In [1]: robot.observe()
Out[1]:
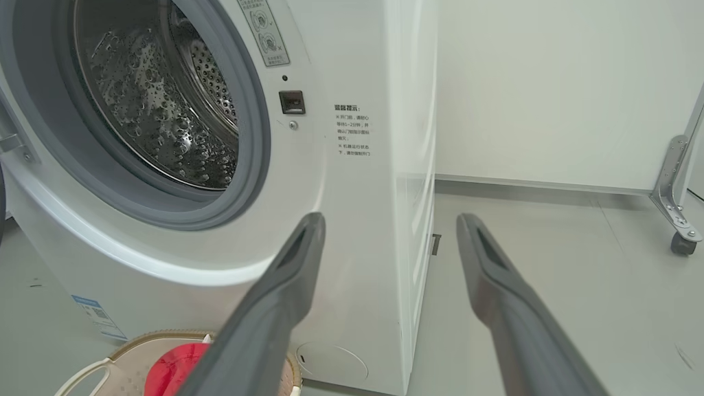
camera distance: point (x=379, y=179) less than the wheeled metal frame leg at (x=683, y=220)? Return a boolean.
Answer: true
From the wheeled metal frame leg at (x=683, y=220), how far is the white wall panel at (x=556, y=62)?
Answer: Taking depth into account, the wheeled metal frame leg at (x=683, y=220) and the white wall panel at (x=556, y=62) are 49.1 cm apart.
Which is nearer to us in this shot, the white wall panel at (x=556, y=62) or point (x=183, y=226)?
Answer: Measured from the camera, the closer of the white wall panel at (x=556, y=62) and point (x=183, y=226) is point (x=183, y=226).
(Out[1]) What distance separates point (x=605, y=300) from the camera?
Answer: The z-distance from the camera to point (x=605, y=300) is 62.8 cm.
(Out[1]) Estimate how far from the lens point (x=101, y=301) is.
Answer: The camera is separated from point (x=101, y=301) by 57.2 cm.
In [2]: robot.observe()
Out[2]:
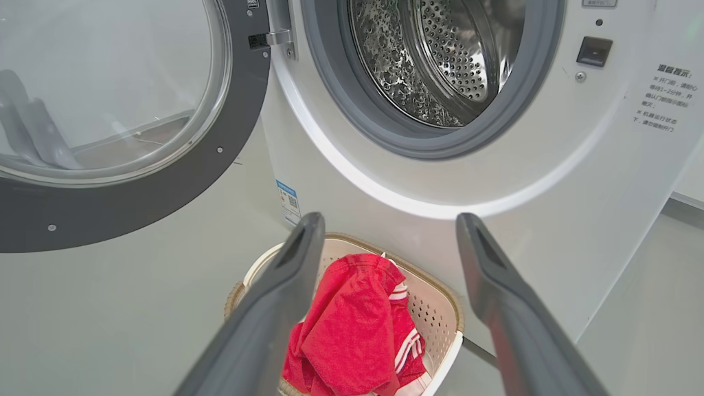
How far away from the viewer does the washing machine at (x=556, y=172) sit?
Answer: The distance from the camera to the washing machine at (x=556, y=172) is 31.6 cm.
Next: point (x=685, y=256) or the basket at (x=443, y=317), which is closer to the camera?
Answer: Comparing point (x=685, y=256) with the basket at (x=443, y=317), the nearer to the camera is the basket at (x=443, y=317).
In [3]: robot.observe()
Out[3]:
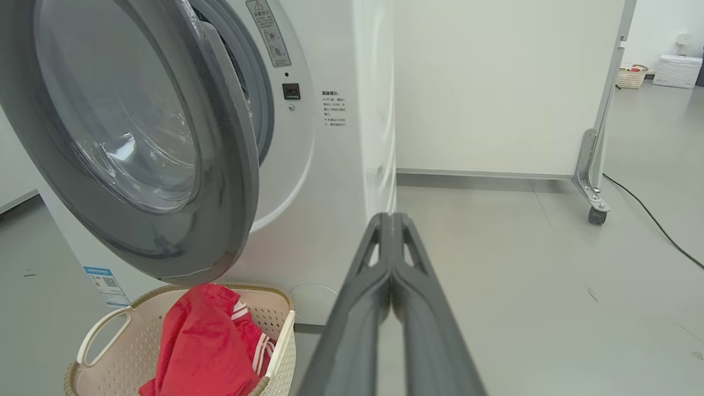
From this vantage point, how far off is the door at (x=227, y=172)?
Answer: Seen from the camera, the door at (x=227, y=172) lies at a depth of 32.8 cm.
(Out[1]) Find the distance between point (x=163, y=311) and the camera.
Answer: In camera coordinates, point (x=163, y=311) has a depth of 53.2 cm.
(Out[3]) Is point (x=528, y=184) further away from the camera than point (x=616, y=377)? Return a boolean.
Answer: true
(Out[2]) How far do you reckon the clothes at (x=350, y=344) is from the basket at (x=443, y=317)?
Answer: Taking depth into account, the clothes at (x=350, y=344) and the basket at (x=443, y=317) are 13.7 cm apart.
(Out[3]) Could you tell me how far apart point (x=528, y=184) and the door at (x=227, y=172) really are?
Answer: Measured point to point, point (x=528, y=184) and the door at (x=227, y=172) are 112.8 cm apart.
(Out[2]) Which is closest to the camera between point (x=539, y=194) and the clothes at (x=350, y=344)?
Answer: Between point (x=539, y=194) and the clothes at (x=350, y=344), the one more in the foreground is point (x=539, y=194).
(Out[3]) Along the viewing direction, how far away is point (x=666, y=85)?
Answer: Looking through the camera, point (x=666, y=85) is about 247.3 cm away.
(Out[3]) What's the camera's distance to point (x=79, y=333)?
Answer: The estimated depth of point (x=79, y=333) from the camera is 72.3 cm.
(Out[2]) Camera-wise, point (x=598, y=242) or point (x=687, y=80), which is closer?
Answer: Of point (x=598, y=242) and point (x=687, y=80), nearest the camera position is point (x=687, y=80).
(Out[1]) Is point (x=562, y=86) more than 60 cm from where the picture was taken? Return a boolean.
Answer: true
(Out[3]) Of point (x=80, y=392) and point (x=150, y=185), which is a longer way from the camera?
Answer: For point (x=80, y=392) versus point (x=150, y=185), the deeper object is point (x=150, y=185).
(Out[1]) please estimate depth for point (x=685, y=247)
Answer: Point (x=685, y=247) has a depth from the camera of 68.9 cm.
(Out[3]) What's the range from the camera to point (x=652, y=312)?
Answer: From the lens, point (x=652, y=312) is about 62.5 cm away.
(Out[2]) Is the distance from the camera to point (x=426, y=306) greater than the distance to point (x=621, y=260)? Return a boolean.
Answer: true
